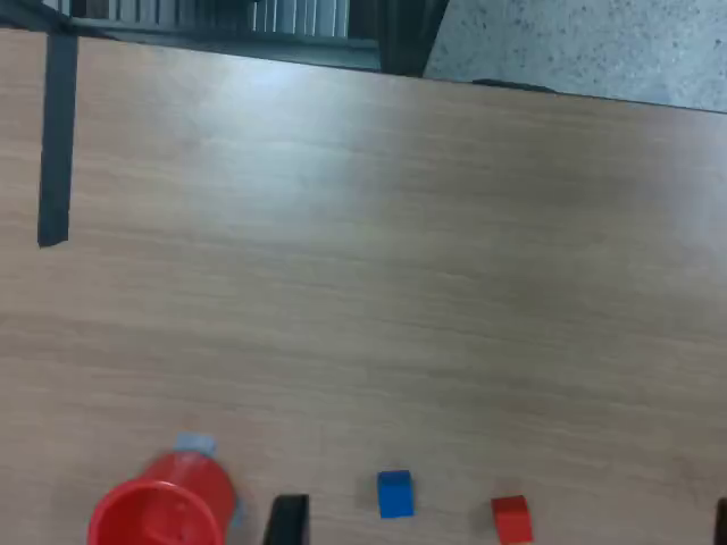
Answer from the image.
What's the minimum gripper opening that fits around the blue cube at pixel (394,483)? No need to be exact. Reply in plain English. From the image, the width of the blue cube at pixel (394,483) is estimated at 26 millimetres.
